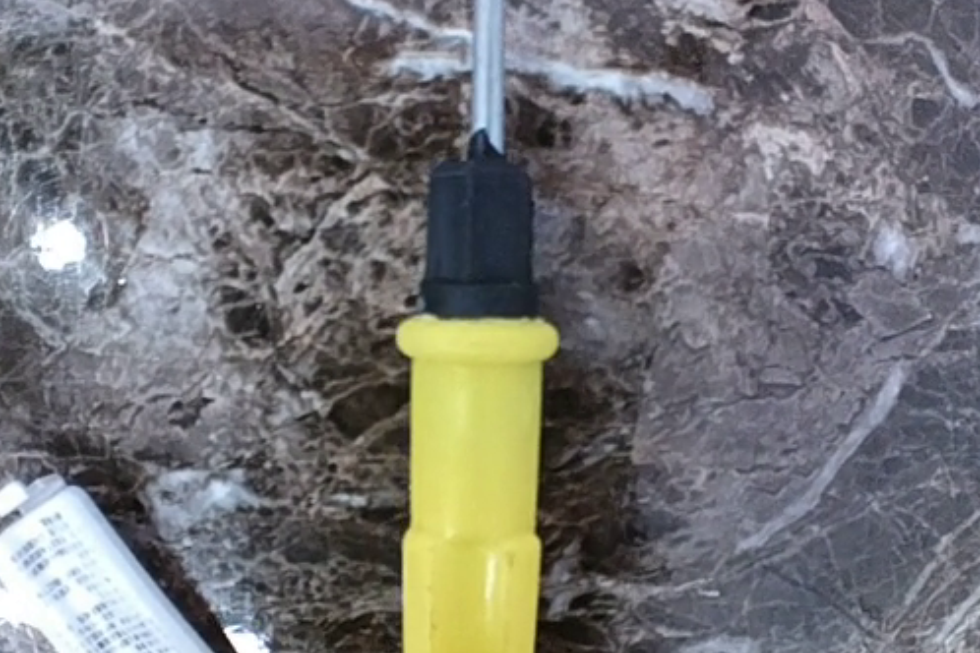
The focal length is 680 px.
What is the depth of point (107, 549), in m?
0.09
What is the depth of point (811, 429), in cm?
9.7
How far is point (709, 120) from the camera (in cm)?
9.1
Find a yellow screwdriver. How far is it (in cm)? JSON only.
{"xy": [479, 345], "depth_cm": 7.5}
